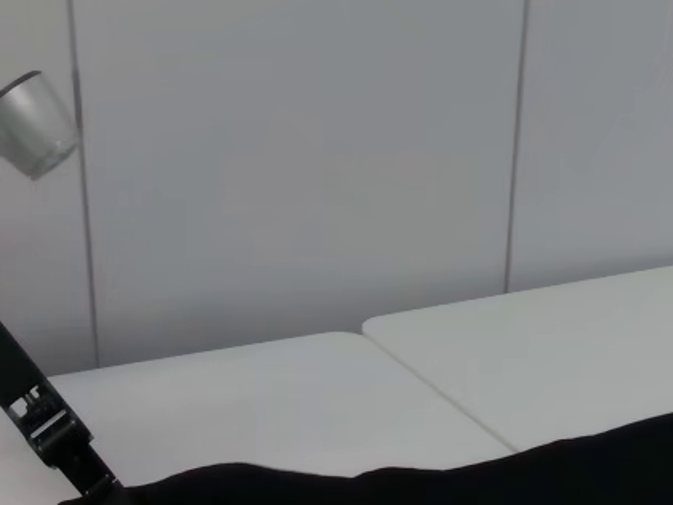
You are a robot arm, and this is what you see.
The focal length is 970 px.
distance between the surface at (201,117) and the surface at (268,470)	31.9cm
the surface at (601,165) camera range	94.4cm
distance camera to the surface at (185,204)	81.1cm
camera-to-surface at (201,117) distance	79.0cm
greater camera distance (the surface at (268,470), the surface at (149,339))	The surface at (149,339)
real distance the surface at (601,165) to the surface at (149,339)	46.0cm
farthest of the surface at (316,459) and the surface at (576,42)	The surface at (576,42)
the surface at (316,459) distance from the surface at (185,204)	27.9cm
